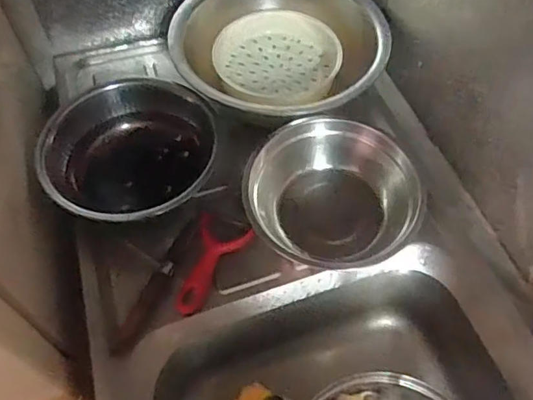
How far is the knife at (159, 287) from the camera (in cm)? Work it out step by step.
Edge pixels: (196, 222), (114, 355)
True span across the view ~ 20.0 cm
Span in pixels = sqrt((196 - 114)**2 + (355 - 222)**2) = 156 px
Focal length ~ 510 px
Distance from the camera = focal length * true span / span in pixels = 510 * 20.0 / 156 = 65.4 cm
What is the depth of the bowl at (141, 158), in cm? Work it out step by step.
Edge pixels: (34, 150), (216, 149)
True span across the view ~ 25.2 cm
Span in pixels = sqrt((216 - 34)**2 + (150 - 149)**2) = 182 px
Distance from the camera = focal length * true span / span in pixels = 510 * 25.2 / 182 = 70.6 cm
